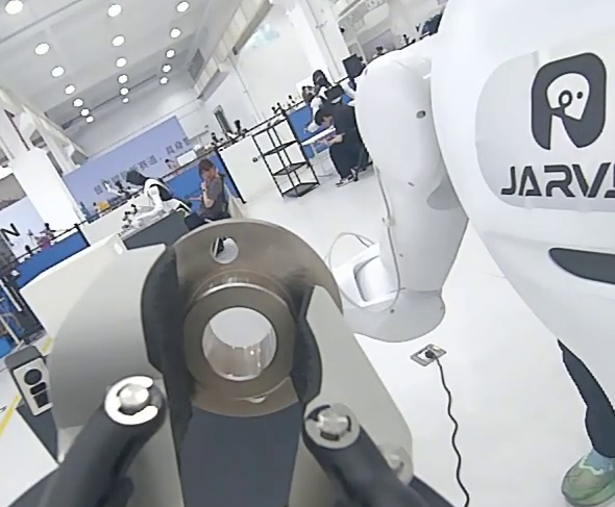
What distance separates the spot at (93,105) from the spot at (143,444) in meters? Format: JSON
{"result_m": 8.49}
Which one is closer to the lens, the spot at (93,105) or the spot at (611,441), in this image? Format: JSON
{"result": "spot at (611,441)"}
Can you tell how far the spot at (385,30) is from the camera in meters? Format: JSON
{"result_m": 7.97}
Could you check which is nearer to the camera, the spot at (363,199) or the spot at (154,20)? Format: JSON
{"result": "spot at (363,199)"}
what depth is the spot at (14,71) at
Give it in meters. Format: JSON
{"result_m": 7.18}
Determine the distance from the spot at (611,441) to the spot at (363,199). Give it in meters. Format: JSON
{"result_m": 3.81}
Tell me how far into the scene the spot at (143,444) sits, measured from the camera. Give it in meters. Format: JSON
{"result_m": 0.08}
what is distance between the spot at (385,30) and the spot at (154,20)
Give it in meters. Format: JSON
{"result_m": 3.49}
